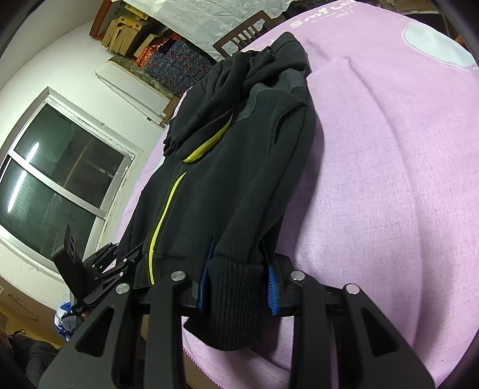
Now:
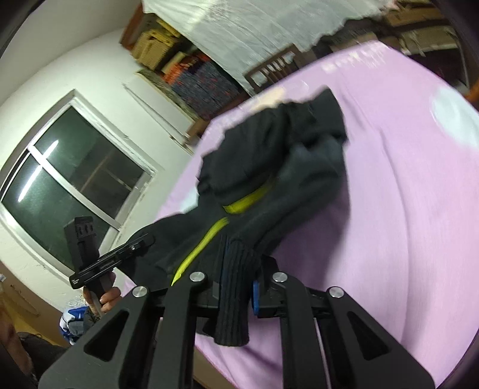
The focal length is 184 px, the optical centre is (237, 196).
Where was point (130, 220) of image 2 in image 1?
[115, 206]
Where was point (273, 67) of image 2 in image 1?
[244, 36]
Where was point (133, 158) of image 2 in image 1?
[112, 145]
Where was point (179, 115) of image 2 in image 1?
[154, 96]
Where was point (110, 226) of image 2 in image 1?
[96, 216]
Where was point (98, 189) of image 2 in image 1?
[81, 181]
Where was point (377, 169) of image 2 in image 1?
[345, 87]
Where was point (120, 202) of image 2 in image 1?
[104, 191]
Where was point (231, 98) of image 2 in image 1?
[205, 73]
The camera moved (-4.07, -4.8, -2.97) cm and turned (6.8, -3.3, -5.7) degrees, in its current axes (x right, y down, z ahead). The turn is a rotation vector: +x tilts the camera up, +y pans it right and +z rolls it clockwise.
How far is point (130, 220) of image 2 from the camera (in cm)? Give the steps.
Match in image 1: (115, 206)
Lens distortion: too large to triangulate
Depth: about 117.1 cm
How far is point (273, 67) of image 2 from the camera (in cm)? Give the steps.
Match in image 1: (244, 36)
Lens distortion: too large to triangulate
Depth: about 82.4 cm
